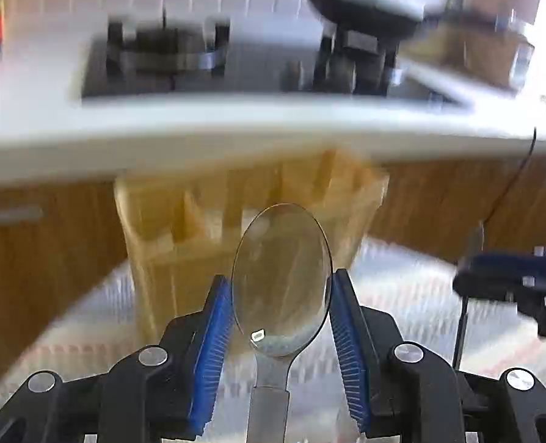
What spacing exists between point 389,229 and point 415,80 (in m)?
0.386

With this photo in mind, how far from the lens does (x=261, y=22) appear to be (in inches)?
34.93

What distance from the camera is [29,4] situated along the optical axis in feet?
2.016

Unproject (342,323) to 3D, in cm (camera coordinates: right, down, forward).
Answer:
(1.9, 2.9, 10.2)

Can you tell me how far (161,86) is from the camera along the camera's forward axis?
0.468m

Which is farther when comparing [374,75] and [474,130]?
[374,75]

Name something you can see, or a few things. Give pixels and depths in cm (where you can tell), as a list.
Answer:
- white kitchen counter (161, 141): 35.9 cm
- black wok (369, 10): 59.6 cm
- shiny metal spoon (281, 276)
- wooden compartmented utensil box (186, 271)
- gas hob (222, 62): 60.7 cm

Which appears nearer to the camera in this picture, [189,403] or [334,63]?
[189,403]

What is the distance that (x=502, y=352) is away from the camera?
33.6 centimetres

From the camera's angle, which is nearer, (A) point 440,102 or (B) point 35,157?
(B) point 35,157

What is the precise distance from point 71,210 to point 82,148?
0.075m

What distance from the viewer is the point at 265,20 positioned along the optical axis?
0.887 metres

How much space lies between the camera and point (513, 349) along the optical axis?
34.1 centimetres

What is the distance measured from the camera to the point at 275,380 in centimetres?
11.9

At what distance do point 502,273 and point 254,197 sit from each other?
7.21 inches

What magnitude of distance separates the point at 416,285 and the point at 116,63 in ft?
1.790

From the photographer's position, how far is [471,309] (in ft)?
1.254

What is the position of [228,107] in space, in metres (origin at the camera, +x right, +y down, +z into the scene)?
(-0.056, -0.139, 0.443)
